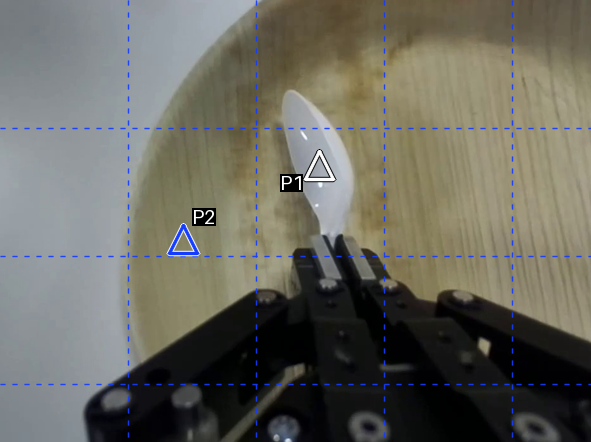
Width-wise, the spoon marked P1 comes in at 2 cm.
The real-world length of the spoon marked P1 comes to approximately 6 cm.
